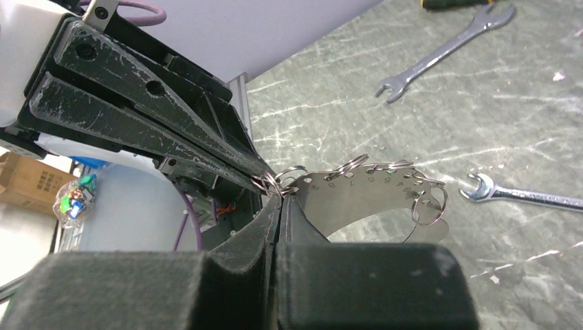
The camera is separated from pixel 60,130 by 6.2 inches.
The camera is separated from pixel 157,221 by 23.4 inches.
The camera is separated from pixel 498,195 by 13.0 inches.
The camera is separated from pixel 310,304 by 1.2 inches.
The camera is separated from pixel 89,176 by 30.4 inches.
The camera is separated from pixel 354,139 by 18.1 inches.
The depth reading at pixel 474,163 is 14.2 inches.
